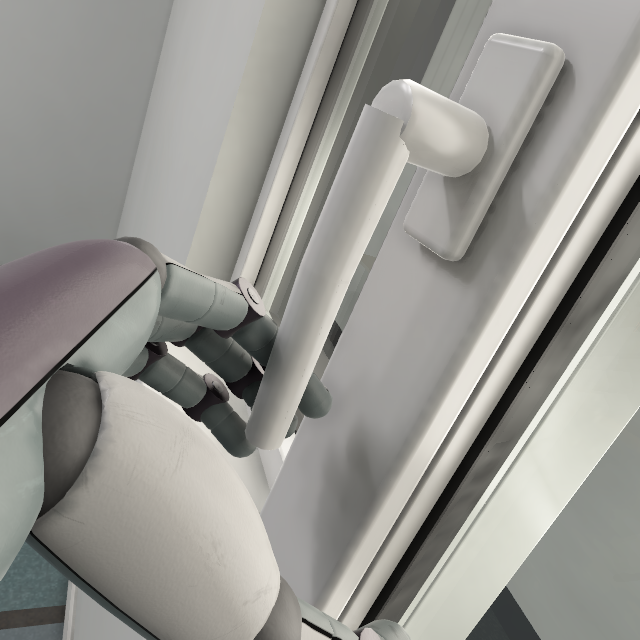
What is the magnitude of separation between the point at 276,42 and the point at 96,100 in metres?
2.003

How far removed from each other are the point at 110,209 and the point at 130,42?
784mm

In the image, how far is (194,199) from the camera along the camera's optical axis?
0.974 metres

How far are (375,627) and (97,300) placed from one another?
11.2 centimetres

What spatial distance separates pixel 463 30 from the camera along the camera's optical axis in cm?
343.1

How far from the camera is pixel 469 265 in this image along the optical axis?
0.590 feet

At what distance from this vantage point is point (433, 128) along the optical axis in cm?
15.0

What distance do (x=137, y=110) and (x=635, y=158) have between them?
2.718 meters

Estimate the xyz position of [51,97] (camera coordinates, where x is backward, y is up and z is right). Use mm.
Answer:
(-2401, 1000, -1207)

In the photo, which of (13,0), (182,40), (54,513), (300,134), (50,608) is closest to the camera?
(54,513)

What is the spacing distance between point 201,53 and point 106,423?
1.364m

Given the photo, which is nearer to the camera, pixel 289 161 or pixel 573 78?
pixel 573 78

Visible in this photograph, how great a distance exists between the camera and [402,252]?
20.6 centimetres

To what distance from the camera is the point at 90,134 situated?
8.267ft

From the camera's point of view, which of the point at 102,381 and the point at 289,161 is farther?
the point at 289,161

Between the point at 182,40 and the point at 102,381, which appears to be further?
the point at 182,40

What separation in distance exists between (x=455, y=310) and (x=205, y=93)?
3.468 feet

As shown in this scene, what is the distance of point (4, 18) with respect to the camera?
2.215 m

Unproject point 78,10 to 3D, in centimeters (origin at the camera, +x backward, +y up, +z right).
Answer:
(-227.4, 131.8, -102.8)

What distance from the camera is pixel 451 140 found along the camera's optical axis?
155mm

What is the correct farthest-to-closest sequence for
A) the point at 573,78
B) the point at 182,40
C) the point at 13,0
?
1. the point at 13,0
2. the point at 182,40
3. the point at 573,78

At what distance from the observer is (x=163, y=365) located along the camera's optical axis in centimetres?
19.2

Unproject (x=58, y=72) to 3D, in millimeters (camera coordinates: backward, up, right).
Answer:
(-2362, 1095, -1156)
